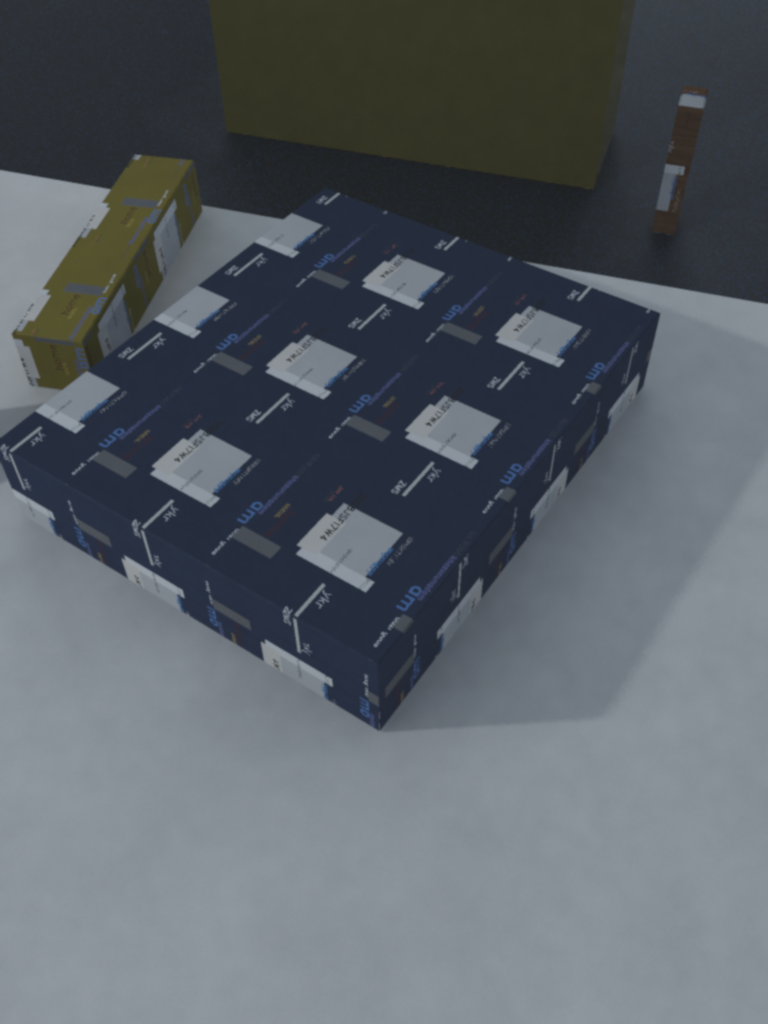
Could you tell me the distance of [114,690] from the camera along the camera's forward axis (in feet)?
1.53

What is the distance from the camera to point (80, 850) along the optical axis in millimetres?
417

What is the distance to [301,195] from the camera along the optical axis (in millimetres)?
2225

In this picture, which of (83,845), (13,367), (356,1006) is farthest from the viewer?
(13,367)

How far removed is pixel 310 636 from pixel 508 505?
11.0 cm

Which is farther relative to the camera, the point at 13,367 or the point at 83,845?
the point at 13,367

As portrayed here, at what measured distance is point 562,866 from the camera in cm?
41.0

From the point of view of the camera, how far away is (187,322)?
0.55 m

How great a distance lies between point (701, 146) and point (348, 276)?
2.03 metres

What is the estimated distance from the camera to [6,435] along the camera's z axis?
497mm

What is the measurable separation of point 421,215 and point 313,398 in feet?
5.76

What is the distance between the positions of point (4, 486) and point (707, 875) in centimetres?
39.3

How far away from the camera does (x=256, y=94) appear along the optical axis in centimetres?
230.3

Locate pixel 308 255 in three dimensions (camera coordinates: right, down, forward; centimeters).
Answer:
(-4.3, -14.7, 59.1)

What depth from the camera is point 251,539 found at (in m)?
0.45

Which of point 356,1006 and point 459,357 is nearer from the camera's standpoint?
point 356,1006

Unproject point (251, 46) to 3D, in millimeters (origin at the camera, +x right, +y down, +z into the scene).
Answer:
(-286, -1006, 2222)

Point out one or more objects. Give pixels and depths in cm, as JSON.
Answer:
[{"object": "box", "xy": [110, 272], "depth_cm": 60.6}]
